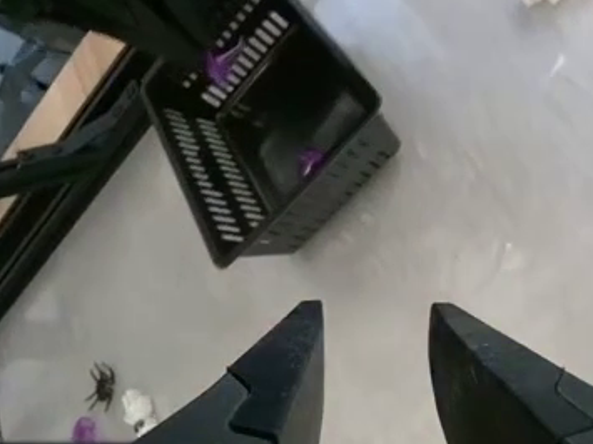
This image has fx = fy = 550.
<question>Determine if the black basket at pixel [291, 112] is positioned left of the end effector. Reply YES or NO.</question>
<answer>YES.</answer>
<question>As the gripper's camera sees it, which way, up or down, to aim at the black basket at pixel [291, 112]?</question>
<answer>Up.</answer>
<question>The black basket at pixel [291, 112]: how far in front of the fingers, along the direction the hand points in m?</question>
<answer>0.246 m.</answer>
